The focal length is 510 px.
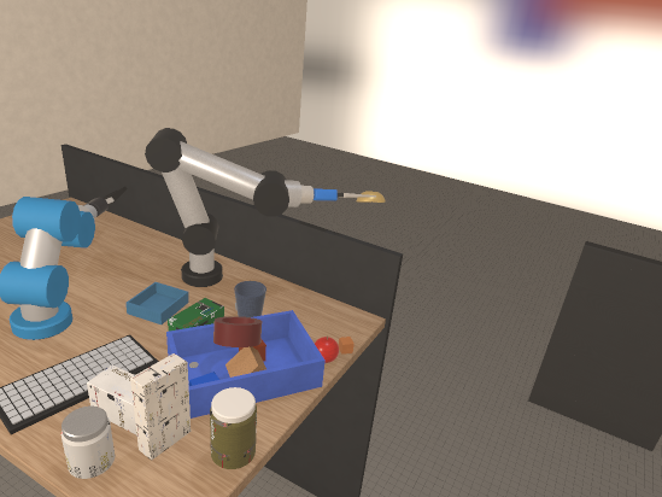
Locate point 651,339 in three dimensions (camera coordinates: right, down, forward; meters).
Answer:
(1.271, 0.362, 2.003)

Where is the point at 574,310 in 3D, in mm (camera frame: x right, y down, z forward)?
(1018, 260, 2116)

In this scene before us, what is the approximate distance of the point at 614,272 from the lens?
1.985m

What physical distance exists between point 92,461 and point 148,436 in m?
0.095

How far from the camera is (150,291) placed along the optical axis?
4.490ft

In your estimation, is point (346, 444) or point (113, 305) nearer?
point (113, 305)

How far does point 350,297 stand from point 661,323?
1.353 metres

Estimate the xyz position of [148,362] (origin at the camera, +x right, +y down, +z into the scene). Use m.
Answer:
(-0.405, 0.253, 1.129)

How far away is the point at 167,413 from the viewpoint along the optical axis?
2.979ft

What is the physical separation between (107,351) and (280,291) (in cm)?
49.2

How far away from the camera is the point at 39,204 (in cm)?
118.0

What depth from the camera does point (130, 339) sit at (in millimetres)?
1189

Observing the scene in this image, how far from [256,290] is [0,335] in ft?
1.957

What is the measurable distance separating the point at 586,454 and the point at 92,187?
7.327 feet

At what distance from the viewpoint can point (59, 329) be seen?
3.951 feet

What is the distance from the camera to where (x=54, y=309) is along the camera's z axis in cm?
121.2

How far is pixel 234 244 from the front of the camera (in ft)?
5.181

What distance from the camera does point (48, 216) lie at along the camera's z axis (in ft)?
3.834

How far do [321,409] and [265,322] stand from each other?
0.563 metres
